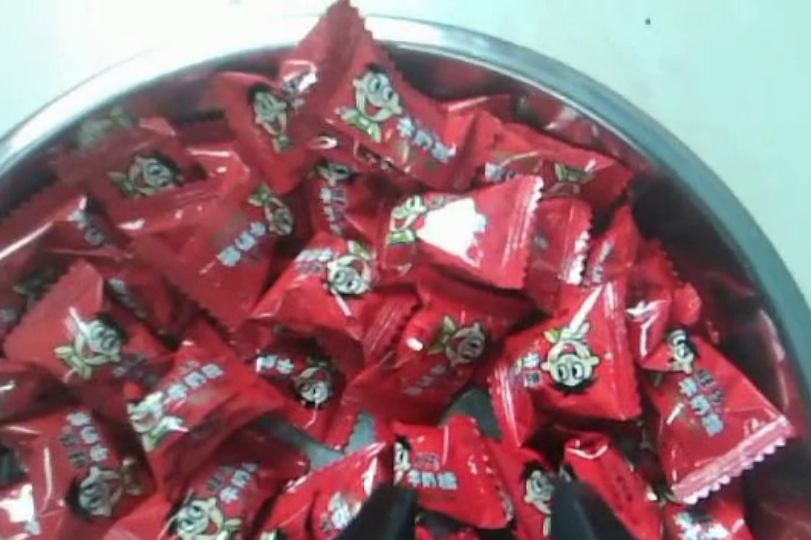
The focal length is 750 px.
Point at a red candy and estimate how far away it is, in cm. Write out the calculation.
Location: (719, 424)
Edge pixels: (657, 352), (739, 471)
Apparent size = sqrt((739 - 657)^2 + (471 - 352)^2) = 145 px
Actual size ≈ 3.3 cm
Distance = focal length * actual size / apparent size = 750 * 3.3 / 145 = 17.1 cm
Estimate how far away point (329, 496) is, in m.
0.190
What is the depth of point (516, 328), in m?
0.185
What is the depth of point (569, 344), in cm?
16.9
